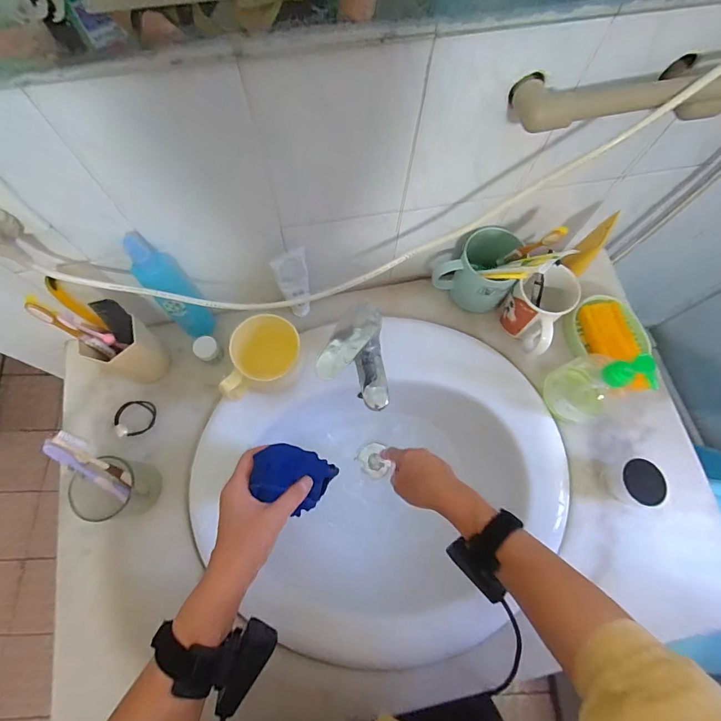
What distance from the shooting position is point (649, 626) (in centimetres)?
50.2

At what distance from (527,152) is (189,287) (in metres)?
0.444

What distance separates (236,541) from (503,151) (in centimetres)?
47.9

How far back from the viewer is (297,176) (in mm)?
420

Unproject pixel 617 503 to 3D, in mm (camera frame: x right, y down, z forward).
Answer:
(355, 197, 544)

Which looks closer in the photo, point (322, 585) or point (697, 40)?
point (697, 40)

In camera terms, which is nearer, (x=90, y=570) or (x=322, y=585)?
(x=90, y=570)

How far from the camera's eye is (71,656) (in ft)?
1.518

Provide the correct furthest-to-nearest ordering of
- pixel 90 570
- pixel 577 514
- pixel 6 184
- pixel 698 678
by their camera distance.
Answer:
pixel 577 514 → pixel 90 570 → pixel 6 184 → pixel 698 678

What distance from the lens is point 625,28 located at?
32.7 cm

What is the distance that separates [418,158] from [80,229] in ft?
1.200

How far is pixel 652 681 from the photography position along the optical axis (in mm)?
265

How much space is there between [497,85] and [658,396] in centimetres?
51.8

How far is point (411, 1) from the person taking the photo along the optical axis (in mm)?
277

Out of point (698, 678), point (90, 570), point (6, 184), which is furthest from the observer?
point (90, 570)

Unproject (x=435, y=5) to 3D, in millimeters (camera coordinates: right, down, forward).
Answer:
(53, -254, 282)

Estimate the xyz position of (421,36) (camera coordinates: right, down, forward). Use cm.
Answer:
(4.6, -24.7, 30.0)

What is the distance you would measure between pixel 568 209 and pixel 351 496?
550 millimetres

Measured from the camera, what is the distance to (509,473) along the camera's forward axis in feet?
1.781

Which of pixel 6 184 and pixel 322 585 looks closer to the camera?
pixel 6 184

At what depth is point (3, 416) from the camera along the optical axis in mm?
1335

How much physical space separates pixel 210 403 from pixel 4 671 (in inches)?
49.28

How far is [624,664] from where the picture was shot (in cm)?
28.1
